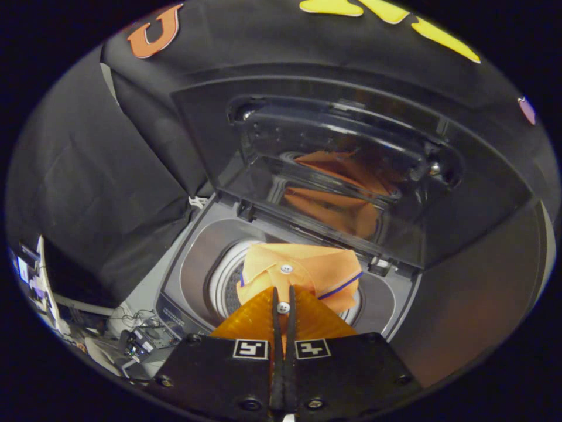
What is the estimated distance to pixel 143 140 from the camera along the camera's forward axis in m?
0.601

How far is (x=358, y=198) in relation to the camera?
0.528 feet

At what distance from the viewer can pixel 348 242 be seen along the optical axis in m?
0.235

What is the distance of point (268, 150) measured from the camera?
164mm

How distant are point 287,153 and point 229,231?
0.610 feet

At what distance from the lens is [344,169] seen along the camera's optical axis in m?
0.141

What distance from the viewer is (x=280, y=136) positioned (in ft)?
0.471

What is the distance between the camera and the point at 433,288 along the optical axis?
15.2 cm

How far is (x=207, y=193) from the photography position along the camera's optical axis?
3.407ft

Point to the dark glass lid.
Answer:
[339, 170]

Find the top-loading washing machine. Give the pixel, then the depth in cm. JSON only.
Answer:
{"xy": [187, 258], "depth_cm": 24.6}

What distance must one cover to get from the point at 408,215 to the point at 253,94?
0.574 ft

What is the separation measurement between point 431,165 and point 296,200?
0.146 meters

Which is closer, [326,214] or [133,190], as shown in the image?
[326,214]

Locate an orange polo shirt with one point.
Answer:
(310,272)

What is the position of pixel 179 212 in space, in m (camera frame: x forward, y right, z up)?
(1.044, -0.627, -0.008)

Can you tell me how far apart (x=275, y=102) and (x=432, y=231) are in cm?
18.9

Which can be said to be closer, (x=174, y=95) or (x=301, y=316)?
(x=301, y=316)

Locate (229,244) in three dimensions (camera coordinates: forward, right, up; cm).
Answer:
(30.8, -8.7, -6.4)

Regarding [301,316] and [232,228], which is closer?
[301,316]
